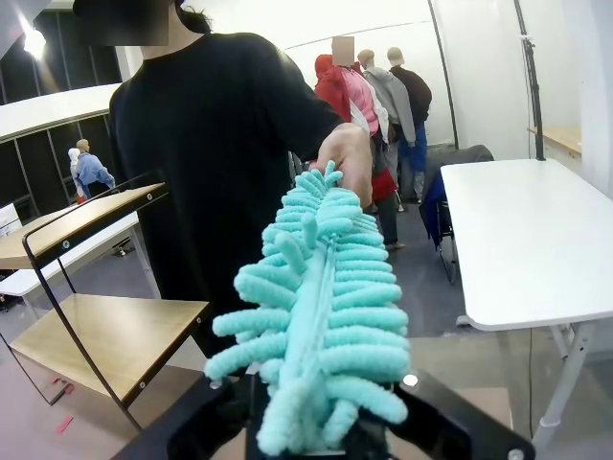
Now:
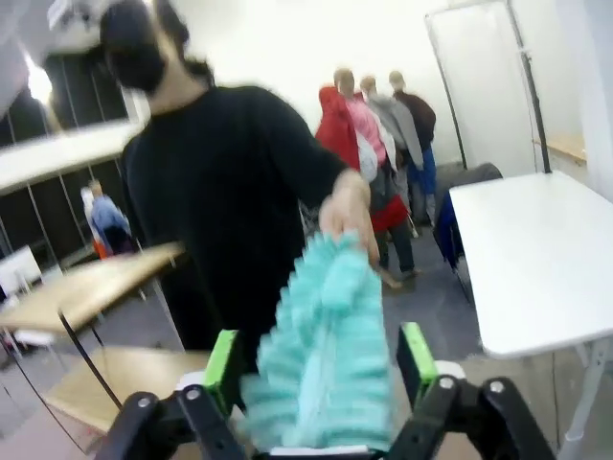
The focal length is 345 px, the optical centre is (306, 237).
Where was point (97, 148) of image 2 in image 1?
[87, 103]
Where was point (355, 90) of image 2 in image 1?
[353, 61]
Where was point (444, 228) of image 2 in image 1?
[431, 206]
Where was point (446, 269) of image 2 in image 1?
[430, 247]
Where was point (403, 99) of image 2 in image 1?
[400, 74]
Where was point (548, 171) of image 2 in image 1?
[541, 158]
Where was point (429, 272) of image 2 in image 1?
[412, 247]
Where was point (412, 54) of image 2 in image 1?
[413, 32]
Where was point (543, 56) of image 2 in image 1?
[546, 47]
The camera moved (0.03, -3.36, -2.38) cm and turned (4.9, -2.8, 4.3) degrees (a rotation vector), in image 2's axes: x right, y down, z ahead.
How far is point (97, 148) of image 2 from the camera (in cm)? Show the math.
Same point in image 1: (87, 103)
Lens distortion: too large to triangulate
Estimated depth: about 622.7 cm
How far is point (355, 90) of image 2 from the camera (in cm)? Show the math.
Same point in image 1: (353, 61)
Lens distortion: too large to triangulate
Estimated depth: about 228.8 cm
